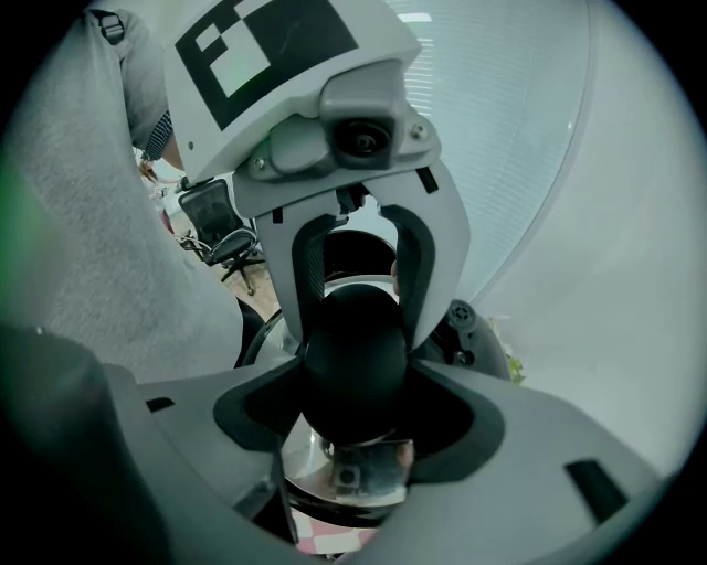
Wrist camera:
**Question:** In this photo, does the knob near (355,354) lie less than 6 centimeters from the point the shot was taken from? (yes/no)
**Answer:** no

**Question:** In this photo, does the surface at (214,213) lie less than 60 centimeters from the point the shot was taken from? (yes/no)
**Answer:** no

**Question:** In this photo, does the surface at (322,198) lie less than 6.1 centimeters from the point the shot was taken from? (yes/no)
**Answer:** no

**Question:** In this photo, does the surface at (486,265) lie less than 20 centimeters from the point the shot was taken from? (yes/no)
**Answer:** no

